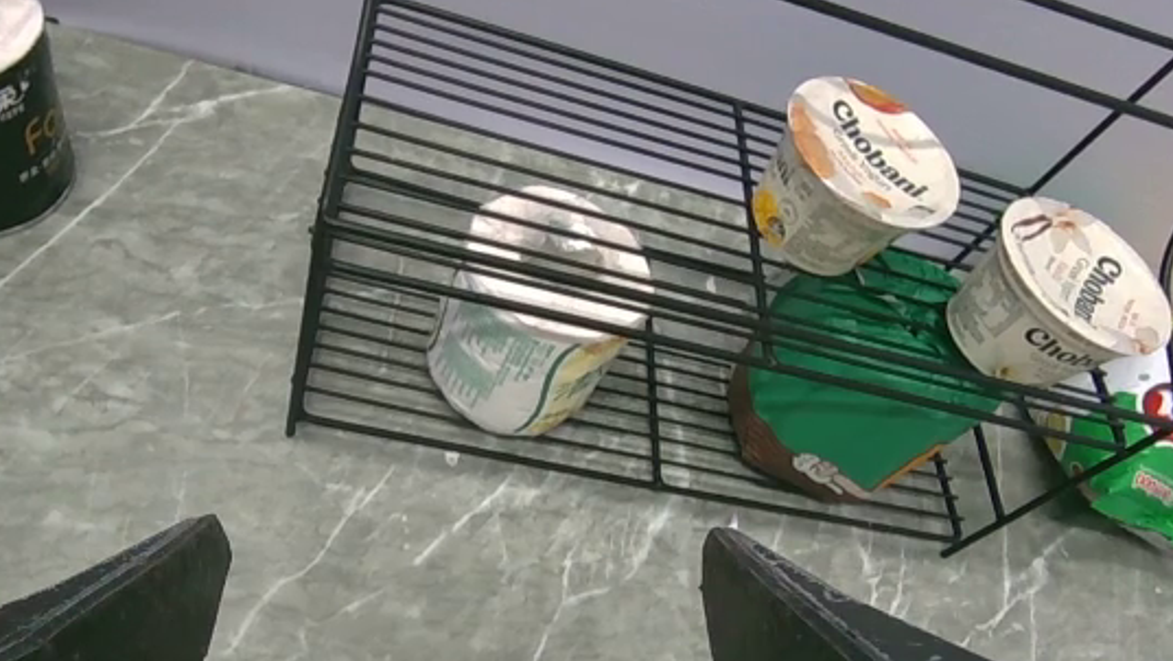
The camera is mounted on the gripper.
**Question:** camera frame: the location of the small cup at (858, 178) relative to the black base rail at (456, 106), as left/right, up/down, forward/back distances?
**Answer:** Right: 0.199 m, then down: 0.115 m, then back: 0.208 m

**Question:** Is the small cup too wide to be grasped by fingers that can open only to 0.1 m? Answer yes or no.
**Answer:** No

